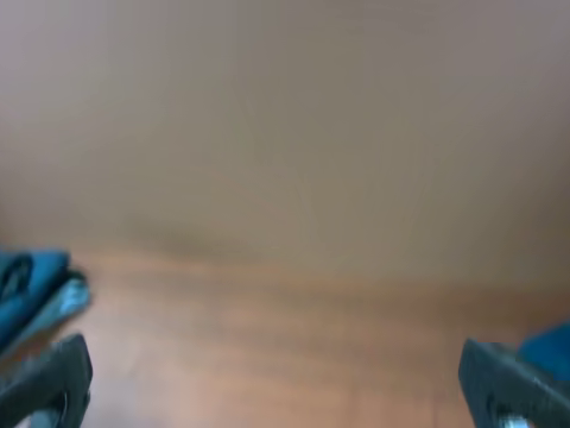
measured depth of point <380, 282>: 29.5 in
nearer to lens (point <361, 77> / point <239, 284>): point <361, 77>
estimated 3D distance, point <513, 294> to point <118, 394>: 26.6 in
